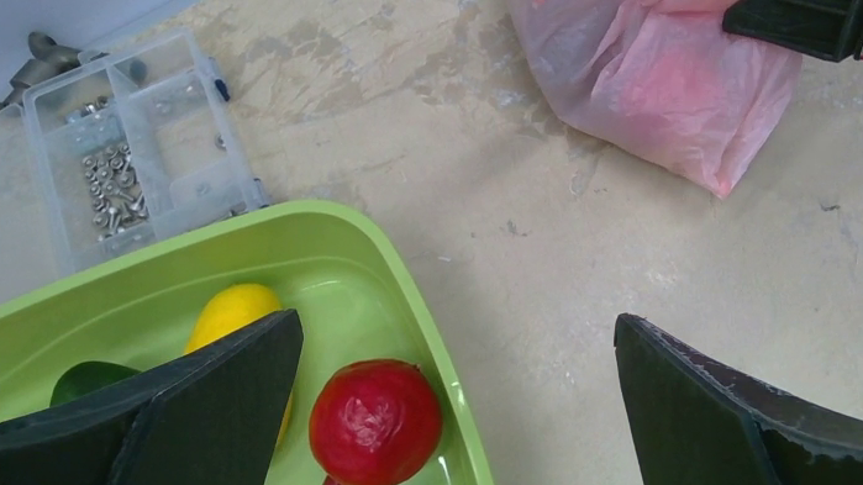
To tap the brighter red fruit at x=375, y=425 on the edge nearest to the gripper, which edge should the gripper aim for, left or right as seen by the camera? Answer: right
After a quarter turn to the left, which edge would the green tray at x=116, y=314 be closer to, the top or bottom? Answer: bottom
